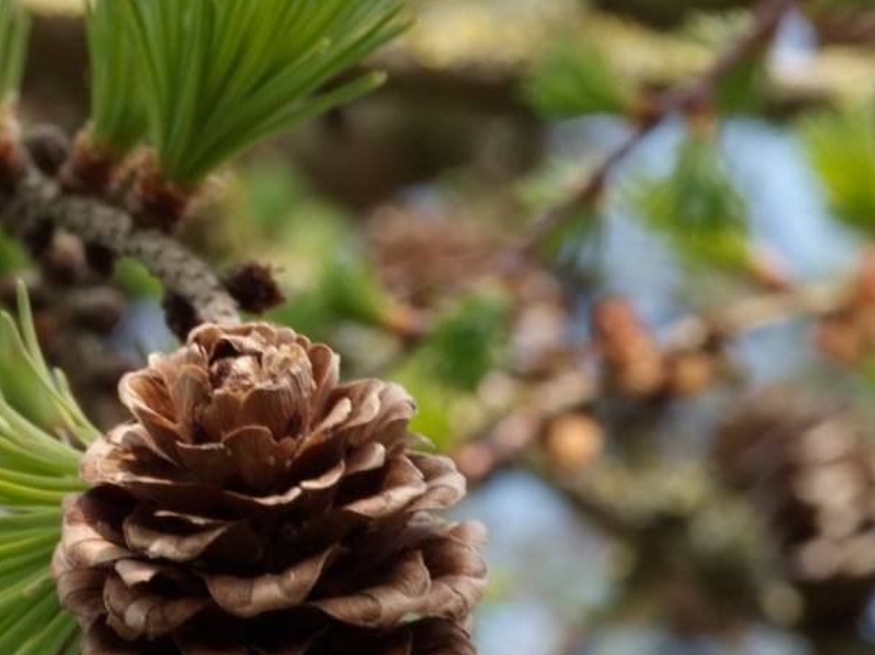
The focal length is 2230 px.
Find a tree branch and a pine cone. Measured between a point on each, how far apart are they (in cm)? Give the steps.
Tree branch: at (121, 240), depth ≈ 15.0 cm
Pine cone: at (267, 556), depth ≈ 13.2 cm
Offset across the image ≈ 2.2 cm
Depth offset = 15.0 - 13.2 = 1.8 cm
Total distance = √(offset across the image² + depth offset²) = √(2.2² + 1.8²) = 2.8 cm
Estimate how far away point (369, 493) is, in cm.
13.1
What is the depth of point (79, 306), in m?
0.16
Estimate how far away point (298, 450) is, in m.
0.13
